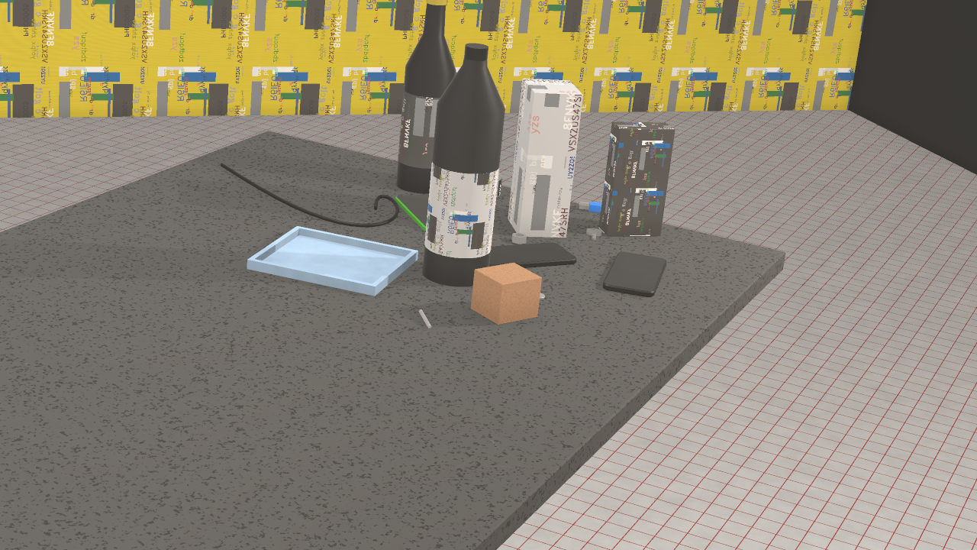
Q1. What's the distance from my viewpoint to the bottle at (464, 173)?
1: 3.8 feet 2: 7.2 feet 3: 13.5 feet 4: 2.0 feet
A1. 2

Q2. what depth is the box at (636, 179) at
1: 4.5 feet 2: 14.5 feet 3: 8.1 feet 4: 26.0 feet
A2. 3

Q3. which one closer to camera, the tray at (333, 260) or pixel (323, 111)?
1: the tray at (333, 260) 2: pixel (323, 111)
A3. 1

